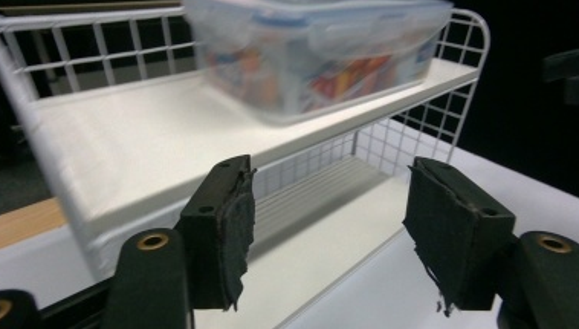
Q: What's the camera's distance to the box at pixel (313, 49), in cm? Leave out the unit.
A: 19.2
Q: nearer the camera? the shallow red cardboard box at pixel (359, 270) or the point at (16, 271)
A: Not visible.
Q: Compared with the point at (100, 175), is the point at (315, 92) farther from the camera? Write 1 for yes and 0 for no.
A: 1
